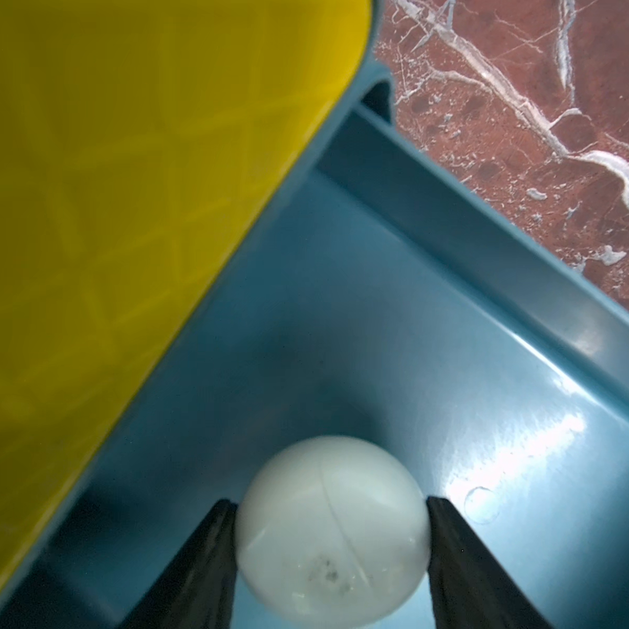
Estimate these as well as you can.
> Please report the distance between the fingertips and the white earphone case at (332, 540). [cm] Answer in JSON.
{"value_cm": 1.2}
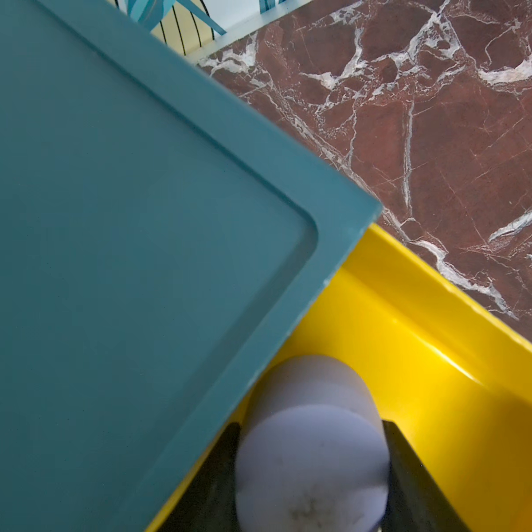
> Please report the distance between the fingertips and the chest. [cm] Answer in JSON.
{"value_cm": 8.6}
